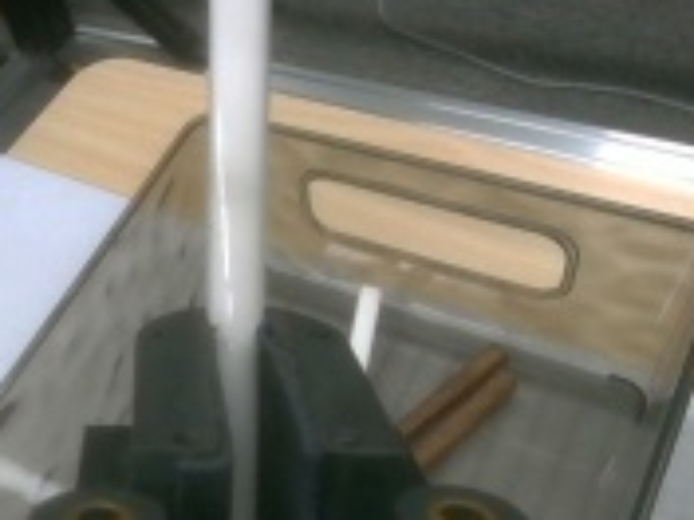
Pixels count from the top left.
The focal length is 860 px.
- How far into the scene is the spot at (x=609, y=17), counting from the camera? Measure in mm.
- Approx. 1451 mm
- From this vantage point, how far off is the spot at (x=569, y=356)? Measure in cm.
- Approx. 29.4 cm
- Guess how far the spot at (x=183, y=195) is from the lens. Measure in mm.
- Approx. 277 mm
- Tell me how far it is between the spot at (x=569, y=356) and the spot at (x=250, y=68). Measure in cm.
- Approx. 21.4 cm
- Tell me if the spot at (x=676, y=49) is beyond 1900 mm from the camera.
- No
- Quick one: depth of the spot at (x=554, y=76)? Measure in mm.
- Approx. 1382 mm
